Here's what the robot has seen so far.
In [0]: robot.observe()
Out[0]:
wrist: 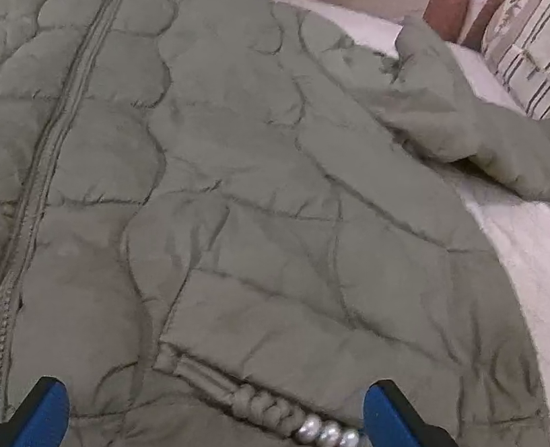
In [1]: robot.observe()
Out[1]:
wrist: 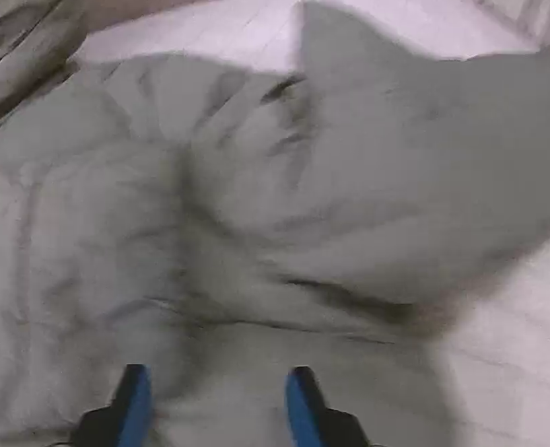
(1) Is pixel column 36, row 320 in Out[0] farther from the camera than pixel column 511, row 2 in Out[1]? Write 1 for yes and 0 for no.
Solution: 0
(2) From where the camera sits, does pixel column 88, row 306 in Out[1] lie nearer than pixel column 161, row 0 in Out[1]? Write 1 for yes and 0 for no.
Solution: 1
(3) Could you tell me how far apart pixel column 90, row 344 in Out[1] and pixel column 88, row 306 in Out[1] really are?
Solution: 1.5 cm
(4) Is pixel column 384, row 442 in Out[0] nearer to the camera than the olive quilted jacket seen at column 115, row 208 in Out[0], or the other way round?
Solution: pixel column 384, row 442 in Out[0]
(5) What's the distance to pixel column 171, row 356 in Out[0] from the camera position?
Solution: 14.1 cm
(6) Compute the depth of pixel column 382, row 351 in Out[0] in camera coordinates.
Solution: 17.4 cm
